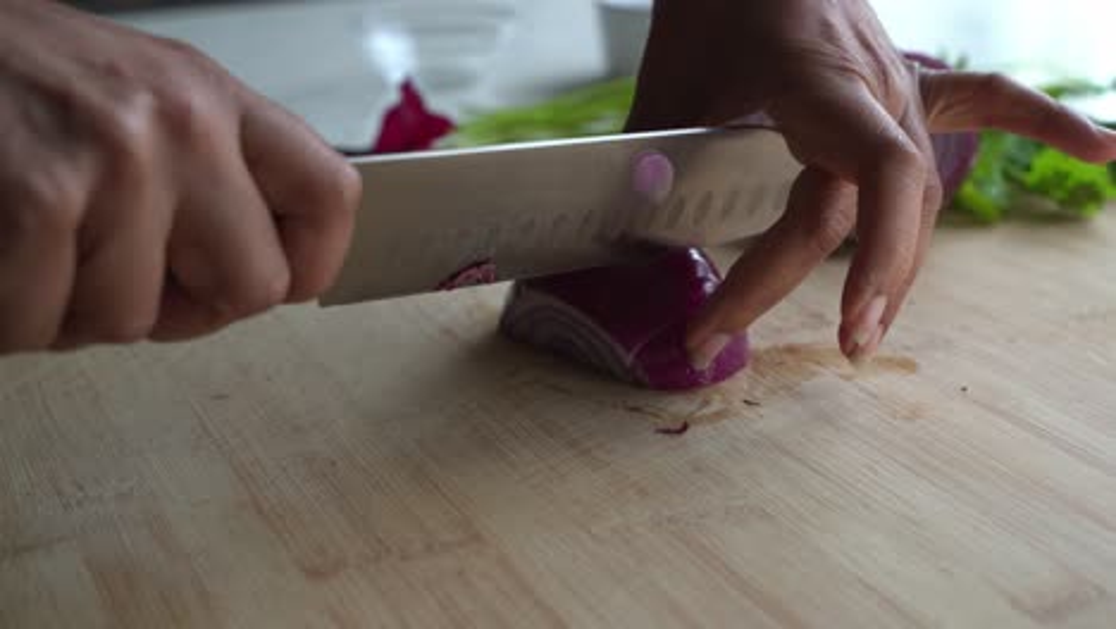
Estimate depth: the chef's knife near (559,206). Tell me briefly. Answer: Depth: 0.673 metres.
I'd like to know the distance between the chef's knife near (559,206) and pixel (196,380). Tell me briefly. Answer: The distance is about 0.165 metres.
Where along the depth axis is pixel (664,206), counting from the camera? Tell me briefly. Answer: Somewhere near 0.700 metres.
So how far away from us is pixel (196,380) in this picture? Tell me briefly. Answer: The depth is 0.722 metres.
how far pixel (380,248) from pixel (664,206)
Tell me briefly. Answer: About 0.117 metres.
